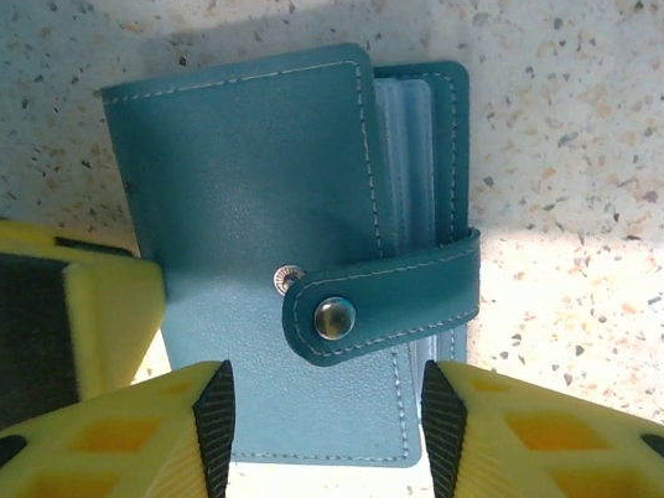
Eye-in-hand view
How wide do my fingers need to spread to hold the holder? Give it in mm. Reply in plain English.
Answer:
The holder: about 78 millimeters.
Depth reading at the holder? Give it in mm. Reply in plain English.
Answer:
That's 110 millimeters.
